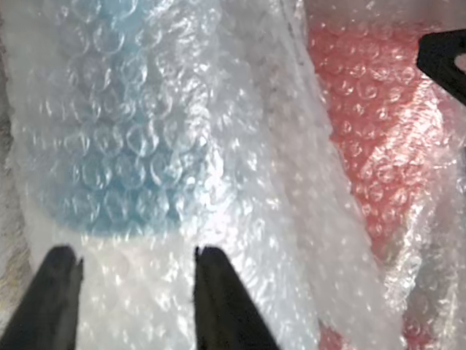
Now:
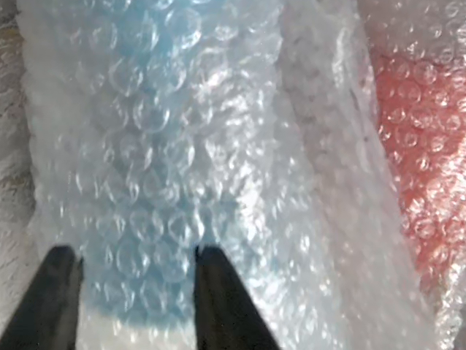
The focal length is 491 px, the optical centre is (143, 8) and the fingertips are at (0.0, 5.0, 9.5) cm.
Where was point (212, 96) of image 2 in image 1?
[161, 20]
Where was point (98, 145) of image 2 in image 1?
[64, 70]
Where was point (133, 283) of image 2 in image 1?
[97, 194]
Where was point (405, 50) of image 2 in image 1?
[363, 10]
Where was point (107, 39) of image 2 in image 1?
out of view
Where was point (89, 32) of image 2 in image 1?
out of view
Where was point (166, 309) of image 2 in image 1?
[127, 216]
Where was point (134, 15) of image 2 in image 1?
out of view
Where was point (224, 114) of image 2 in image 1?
[172, 35]
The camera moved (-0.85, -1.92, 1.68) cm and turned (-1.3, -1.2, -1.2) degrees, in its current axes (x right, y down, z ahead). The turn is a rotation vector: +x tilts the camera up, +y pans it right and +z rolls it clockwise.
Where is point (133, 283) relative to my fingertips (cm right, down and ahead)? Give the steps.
Same point in image 1: (97, 194)
Lens distortion: small
Without the rotation = (97, 194) rotated by (1.3, 1.2, 1.2) degrees = (104, 180)
Disparity in y = 180 - 283 = -103 px
Pixels from centre = 180 - 8 = 172 px
Depth = (focal length * move down - pixels from centre * move ahead) / disparity = (491 * (-1.92) - 172 * 1.68) / (-103) = (-942.72 - 288.96) / (-103) = -1231.68 / (-103) = 12.0 cm
Right of the camera ~ -0.2 cm
Down from the camera ~ 6.4 cm
Offset = (right, down, depth) - fingertips = (-0.2, 6.4, 12.0) - (0.0, 5.0, 9.5) = (-0.2, 1.4, 2.5) cm
Would the fingertips close on that exact spot? no
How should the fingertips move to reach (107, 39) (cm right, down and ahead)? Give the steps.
Same point in image 1: out of view, so can't triangulate
Depth by eye ~ 12.5 cm
Right of the camera = (x - centre x) * depth / focal length = (107 - 143) * 12.5 / 491 = -0.9 cm
Down from the camera = (y - centre y) * depth / focal length = (39 - 8) * 12.5 / 491 = 0.8 cm
Offset = (right, down, depth) - fingertips = (-0.9, 0.8, 12.5) - (0.0, 5.0, 9.5) = (-0.9, -4.2, 3.0) cm
Would the fingertips close on that exact spot? no
